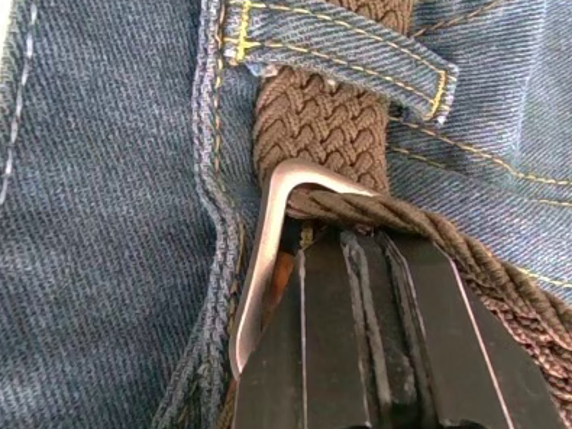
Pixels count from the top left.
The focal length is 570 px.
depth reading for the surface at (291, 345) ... 0.065 m.
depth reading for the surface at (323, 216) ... 0.085 m.
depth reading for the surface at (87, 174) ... 0.086 m.
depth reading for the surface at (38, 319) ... 0.081 m.
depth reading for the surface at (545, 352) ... 0.077 m.
